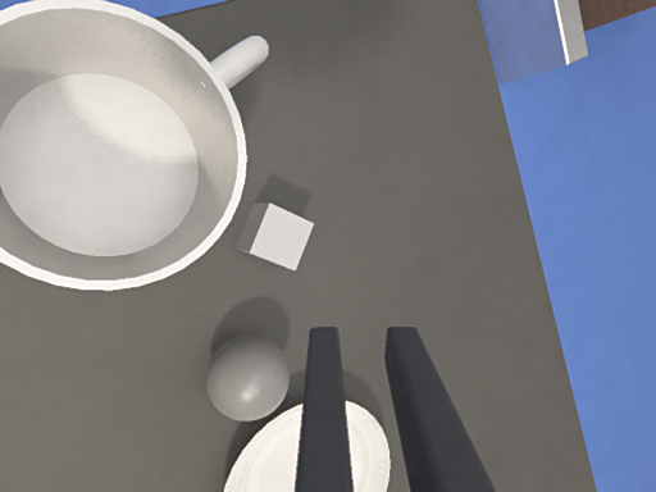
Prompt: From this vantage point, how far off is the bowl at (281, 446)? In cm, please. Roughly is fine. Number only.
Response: 26

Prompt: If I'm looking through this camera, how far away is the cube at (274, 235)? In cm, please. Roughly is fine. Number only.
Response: 22

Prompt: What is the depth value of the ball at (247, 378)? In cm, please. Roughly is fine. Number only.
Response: 21

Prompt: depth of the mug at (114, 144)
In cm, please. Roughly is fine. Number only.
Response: 21

